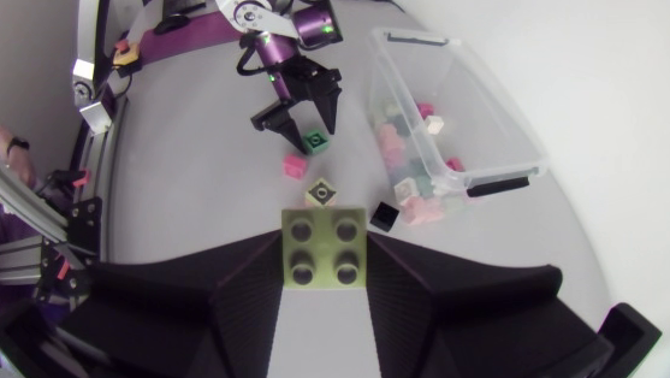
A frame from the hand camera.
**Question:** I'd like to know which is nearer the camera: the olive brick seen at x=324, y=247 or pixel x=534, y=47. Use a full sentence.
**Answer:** The nearer to the camera, of the olive brick seen at x=324, y=247 and pixel x=534, y=47, is the olive brick seen at x=324, y=247.

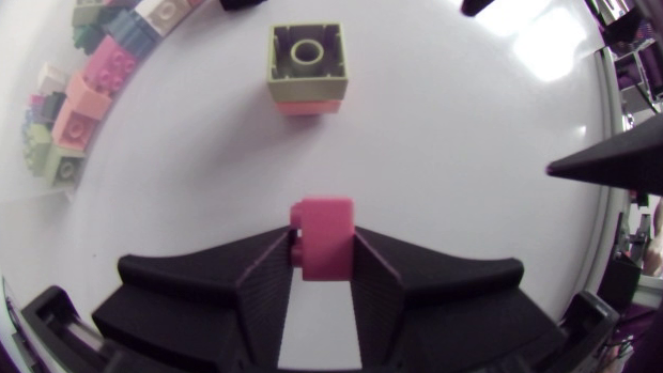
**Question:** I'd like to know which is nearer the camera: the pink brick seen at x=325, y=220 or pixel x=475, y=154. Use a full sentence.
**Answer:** The nearer to the camera, of the pink brick seen at x=325, y=220 and pixel x=475, y=154, is the pink brick seen at x=325, y=220.

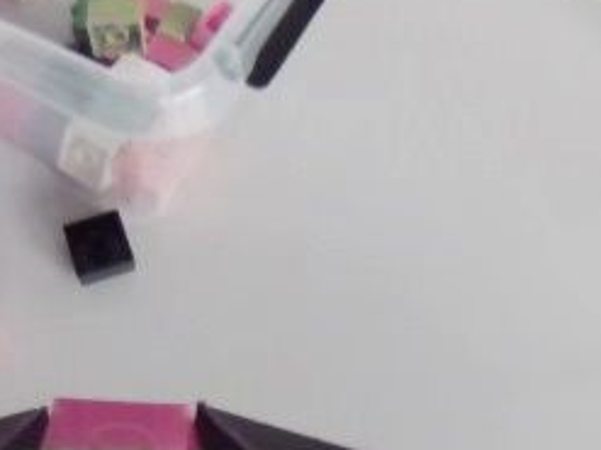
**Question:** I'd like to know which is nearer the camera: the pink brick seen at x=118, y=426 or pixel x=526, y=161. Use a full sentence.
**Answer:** The nearer to the camera, of the pink brick seen at x=118, y=426 and pixel x=526, y=161, is the pink brick seen at x=118, y=426.

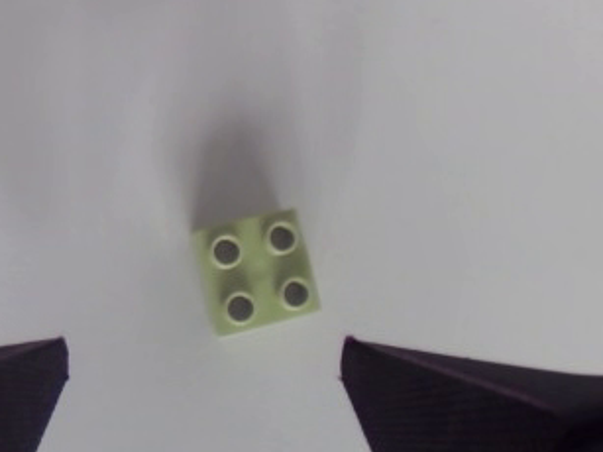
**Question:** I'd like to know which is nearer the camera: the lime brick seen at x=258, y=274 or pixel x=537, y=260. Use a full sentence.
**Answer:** The nearer to the camera, of the lime brick seen at x=258, y=274 and pixel x=537, y=260, is the lime brick seen at x=258, y=274.

